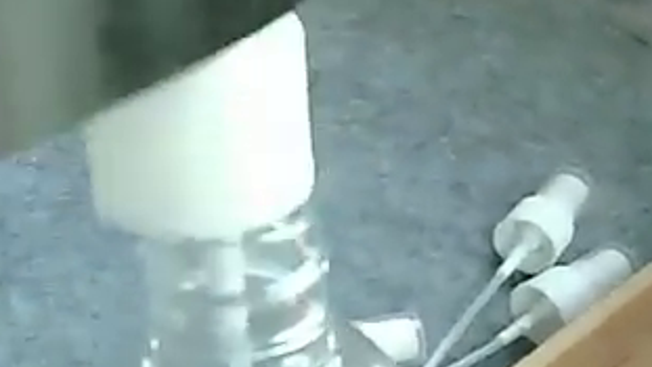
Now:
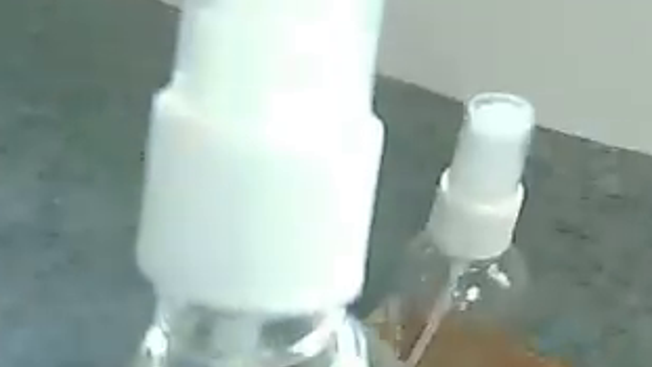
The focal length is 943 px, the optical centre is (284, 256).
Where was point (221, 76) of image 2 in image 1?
moved
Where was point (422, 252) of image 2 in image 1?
out of view
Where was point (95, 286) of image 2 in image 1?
[398, 146]
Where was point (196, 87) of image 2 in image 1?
moved
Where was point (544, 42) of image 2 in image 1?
out of view
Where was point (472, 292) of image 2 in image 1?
out of view
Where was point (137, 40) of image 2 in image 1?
out of view
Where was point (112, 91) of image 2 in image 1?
out of view
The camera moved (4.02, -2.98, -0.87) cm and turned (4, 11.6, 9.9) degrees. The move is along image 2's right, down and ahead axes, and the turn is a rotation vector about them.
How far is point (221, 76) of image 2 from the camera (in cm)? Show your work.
In image 1: it moved, so can't triangulate
Depth ~ 8.1 cm
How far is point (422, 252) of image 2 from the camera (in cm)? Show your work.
In image 1: out of view, so can't triangulate
Depth ~ 26.5 cm
